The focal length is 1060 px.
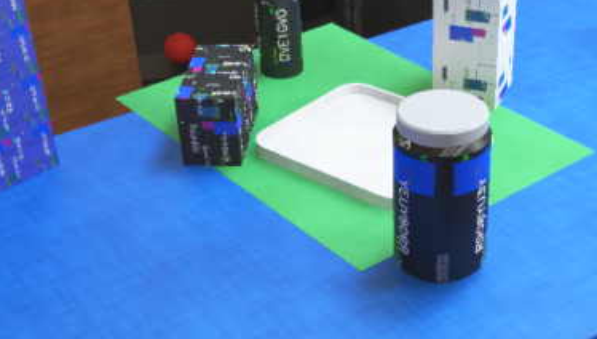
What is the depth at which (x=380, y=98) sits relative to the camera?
1.18m

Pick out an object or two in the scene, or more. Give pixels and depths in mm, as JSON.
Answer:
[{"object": "jar", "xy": [441, 184], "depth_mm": 836}]

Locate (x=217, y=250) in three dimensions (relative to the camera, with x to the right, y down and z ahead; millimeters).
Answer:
(-72, 72, 956)

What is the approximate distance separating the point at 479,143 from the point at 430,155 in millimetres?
42

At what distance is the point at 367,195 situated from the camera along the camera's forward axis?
1003mm

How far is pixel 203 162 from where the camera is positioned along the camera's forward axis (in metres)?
1.08

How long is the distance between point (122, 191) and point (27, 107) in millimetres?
119

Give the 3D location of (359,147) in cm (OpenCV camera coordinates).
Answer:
(6.3, -2.2, 109.1)

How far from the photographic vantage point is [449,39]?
1133 mm

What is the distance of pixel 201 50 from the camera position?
1.14m

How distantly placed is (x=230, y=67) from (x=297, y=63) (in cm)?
16.0

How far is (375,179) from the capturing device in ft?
3.40

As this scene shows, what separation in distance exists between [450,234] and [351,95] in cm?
36.5

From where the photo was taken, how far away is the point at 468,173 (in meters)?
0.83

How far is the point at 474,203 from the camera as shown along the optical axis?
854mm
